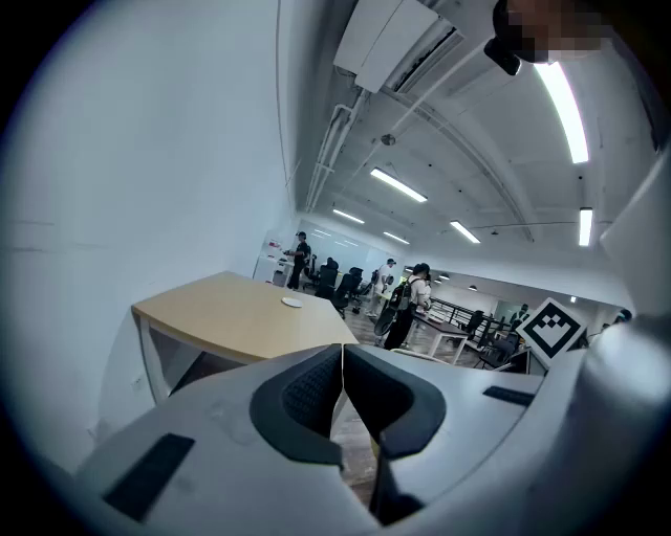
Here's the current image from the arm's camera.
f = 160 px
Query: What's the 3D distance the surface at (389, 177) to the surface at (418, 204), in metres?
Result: approximately 2.390 metres
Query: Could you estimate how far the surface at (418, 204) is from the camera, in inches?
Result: approximately 162.6 inches
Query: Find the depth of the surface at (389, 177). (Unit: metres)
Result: approximately 2.308 metres
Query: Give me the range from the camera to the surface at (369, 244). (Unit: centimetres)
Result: approximately 522.9 centimetres
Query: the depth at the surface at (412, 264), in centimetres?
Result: approximately 524.9 centimetres
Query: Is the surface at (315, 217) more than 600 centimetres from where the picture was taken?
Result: no
